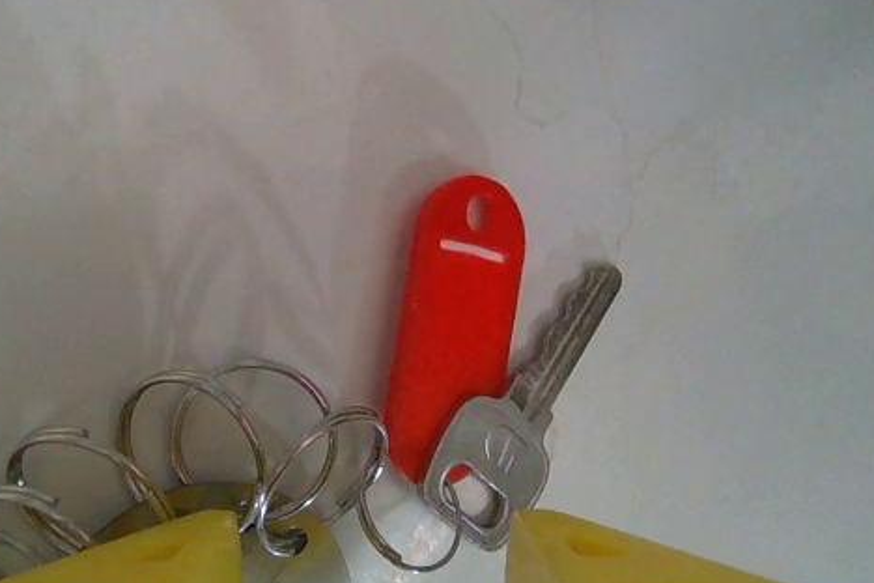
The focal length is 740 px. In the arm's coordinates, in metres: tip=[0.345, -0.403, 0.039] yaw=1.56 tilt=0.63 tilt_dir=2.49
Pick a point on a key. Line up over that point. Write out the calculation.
Key: at (529, 415)
Spot straight below the gripper: (331, 515)
Error right in the image ~ 0.035 m
Error up in the image ~ 0.012 m
Image right, in the arm's axes = (cos(yaw), sin(yaw)) = (cos(1.56), sin(1.56)) = (0.011, 1.000)
Image up, in the arm's axes = (-sin(yaw), cos(yaw)) = (-1.000, 0.011)
Move = error right * image right + error up * image up = 0.035 * (0.011, 1.000) + 0.012 * (-1.000, 0.011) = (-0.012, 0.035) m
Goal = tip + move = (0.345, -0.403) + (-0.012, 0.035) = (0.333, -0.368) m
Distance to move = sqrt((-0.012)**2 + 0.035**2) = 0.037 m
Lined up to begin with (within 0.02 m)? 0.037 >= 0.02, so no
